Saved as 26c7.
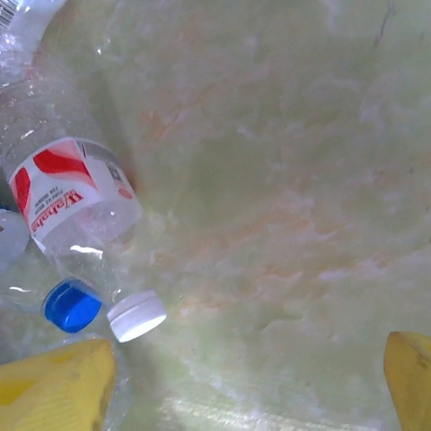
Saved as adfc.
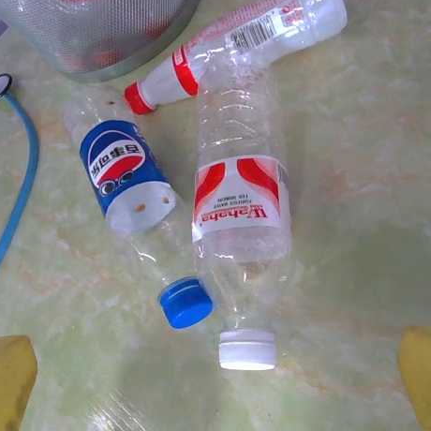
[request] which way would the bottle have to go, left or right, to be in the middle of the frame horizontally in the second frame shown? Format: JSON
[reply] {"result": "right"}
